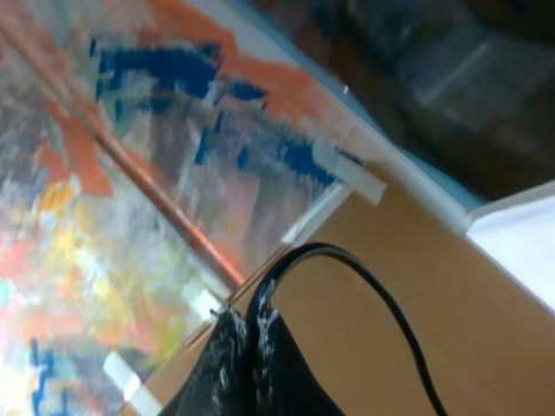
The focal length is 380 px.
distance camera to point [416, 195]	866 millimeters
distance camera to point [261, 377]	66 millimeters
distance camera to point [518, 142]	583 millimeters
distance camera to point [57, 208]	911 millimeters
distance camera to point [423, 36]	557 millimeters
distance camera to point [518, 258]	752 millimeters
